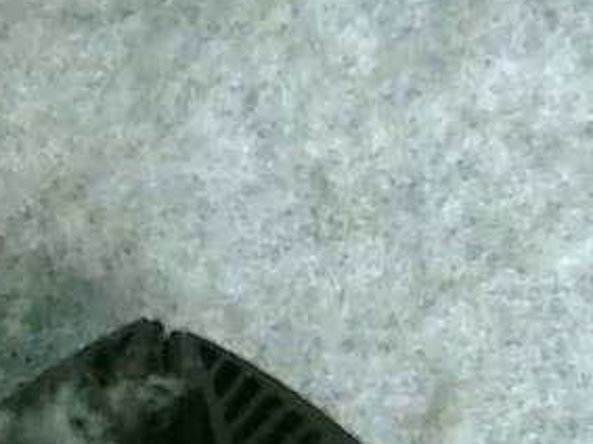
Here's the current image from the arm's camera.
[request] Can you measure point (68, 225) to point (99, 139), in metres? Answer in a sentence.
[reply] The straight-line distance between point (68, 225) and point (99, 139) is 0.013 m.
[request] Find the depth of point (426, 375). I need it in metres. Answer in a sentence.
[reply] The camera depth at point (426, 375) is 0.129 m.
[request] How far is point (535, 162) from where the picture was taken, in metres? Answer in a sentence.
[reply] The range from the camera to point (535, 162) is 0.133 m.
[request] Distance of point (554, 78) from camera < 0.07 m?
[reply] Nope.
